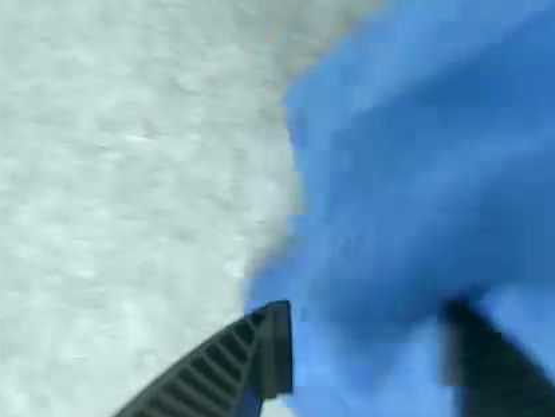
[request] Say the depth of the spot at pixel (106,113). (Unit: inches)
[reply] I'd estimate 9.7 in.
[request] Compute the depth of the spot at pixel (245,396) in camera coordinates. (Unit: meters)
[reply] Roughly 0.107 m.
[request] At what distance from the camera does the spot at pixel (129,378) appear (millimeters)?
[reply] Looks like 270 mm.
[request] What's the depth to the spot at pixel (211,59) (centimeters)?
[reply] 21.9 cm, roughly.
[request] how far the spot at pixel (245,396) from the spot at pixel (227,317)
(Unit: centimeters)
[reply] I get 13.2 cm.
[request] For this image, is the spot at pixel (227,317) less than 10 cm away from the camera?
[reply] nope
